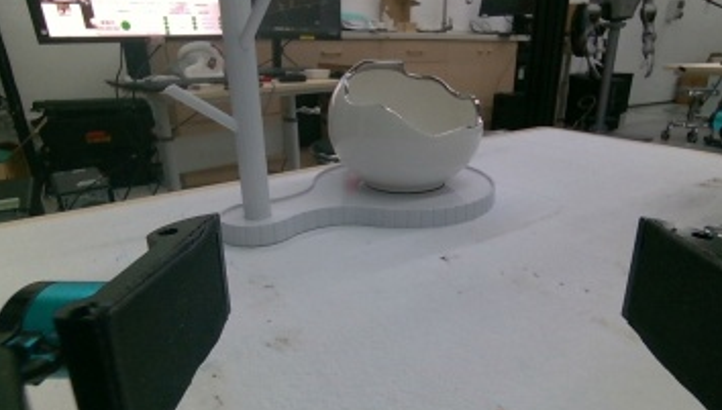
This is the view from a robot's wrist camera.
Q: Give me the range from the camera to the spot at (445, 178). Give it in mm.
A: about 381 millimetres
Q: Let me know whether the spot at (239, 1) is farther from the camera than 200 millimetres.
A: yes
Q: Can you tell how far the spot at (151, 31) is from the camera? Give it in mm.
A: about 1548 millimetres
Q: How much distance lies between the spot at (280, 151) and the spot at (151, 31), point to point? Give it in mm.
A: about 785 millimetres
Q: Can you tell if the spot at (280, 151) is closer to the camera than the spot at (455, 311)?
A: no
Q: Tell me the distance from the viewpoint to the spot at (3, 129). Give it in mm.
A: about 2431 millimetres
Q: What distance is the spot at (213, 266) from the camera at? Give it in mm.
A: about 87 millimetres
